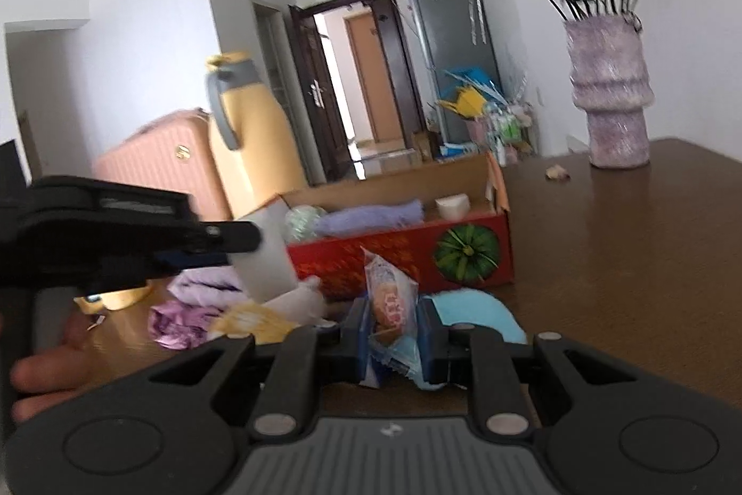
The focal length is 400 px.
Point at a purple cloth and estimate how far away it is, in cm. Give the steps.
Position in the image: (366, 218)
Edges: (315, 228), (423, 209)
Span in pixels = √((423 − 315)² + (228 − 209)²) = 110 px
True span ≈ 14.0 cm
Depth = focal length × true span / span in pixels = 400 × 14.0 / 110 = 50.9 cm
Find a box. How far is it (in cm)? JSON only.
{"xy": [443, 254], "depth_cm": 33.9}
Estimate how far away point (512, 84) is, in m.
2.480
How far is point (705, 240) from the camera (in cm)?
30.3
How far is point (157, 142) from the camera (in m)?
0.629
